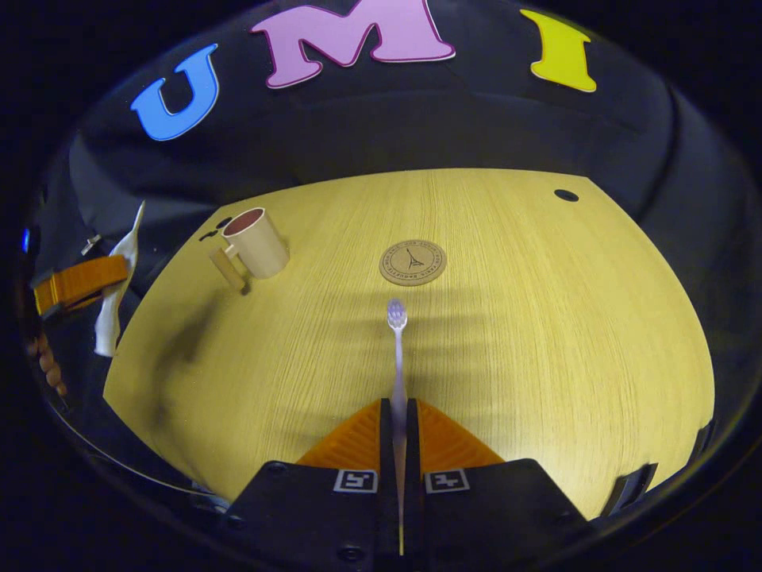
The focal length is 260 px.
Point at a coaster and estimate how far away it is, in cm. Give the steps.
Position in the image: (413, 262)
Endpoints: (380, 263), (445, 263)
Span in the image = 445 − 380 = 65 px
True span ≈ 8.7 cm
Depth = focal length × true span ÷ span in the image = 260 × 8.7 ÷ 65 = 34.8 cm
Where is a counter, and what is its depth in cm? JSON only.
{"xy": [554, 318], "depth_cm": 24.0}
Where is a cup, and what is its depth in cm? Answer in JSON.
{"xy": [259, 242], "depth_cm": 32.3}
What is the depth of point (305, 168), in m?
0.544
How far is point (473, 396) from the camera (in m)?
0.206
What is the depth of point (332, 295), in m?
0.320
